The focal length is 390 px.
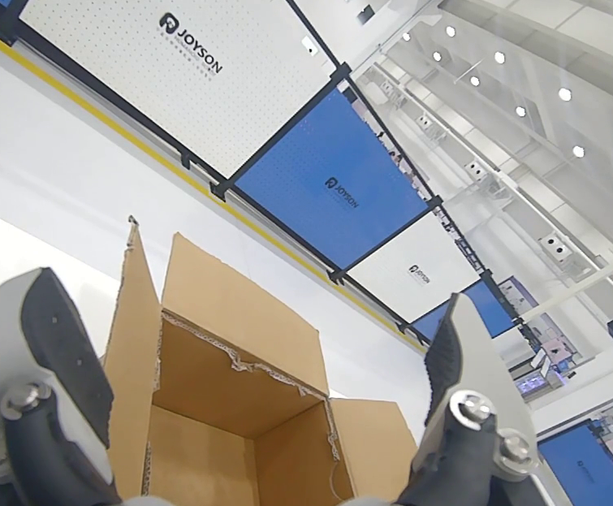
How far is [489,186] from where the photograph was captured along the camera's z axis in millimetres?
6632

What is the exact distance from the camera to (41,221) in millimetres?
1323

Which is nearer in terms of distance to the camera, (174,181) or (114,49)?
(114,49)

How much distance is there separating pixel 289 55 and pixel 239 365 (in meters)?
2.220

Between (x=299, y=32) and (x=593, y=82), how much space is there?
5.498 metres

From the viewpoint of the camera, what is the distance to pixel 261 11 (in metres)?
2.103

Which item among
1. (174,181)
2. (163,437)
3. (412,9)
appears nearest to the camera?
(163,437)

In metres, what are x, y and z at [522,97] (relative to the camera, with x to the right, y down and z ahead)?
(3.410, -2.460, 6.644)

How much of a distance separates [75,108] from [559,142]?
6.962 metres

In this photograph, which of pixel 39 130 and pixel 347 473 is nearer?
pixel 347 473

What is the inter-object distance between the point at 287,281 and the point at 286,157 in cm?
87.5

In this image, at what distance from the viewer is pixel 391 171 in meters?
3.024

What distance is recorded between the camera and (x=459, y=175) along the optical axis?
6.591 metres

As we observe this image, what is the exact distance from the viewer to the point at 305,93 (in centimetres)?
246.9

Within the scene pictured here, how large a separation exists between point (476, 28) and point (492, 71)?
72.4cm

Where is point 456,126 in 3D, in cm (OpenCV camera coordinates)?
(248.3, -210.7, 692.2)

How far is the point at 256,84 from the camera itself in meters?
2.354

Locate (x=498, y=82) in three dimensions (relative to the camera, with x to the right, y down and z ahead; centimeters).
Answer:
(311.3, -278.7, 682.8)

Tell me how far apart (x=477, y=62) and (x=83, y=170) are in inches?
270.14

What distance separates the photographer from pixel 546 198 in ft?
21.901

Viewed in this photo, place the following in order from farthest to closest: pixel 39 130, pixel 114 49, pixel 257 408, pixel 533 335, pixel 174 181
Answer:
pixel 533 335, pixel 174 181, pixel 114 49, pixel 39 130, pixel 257 408

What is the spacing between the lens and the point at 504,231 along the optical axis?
6473mm

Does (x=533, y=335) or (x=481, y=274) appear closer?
(x=481, y=274)
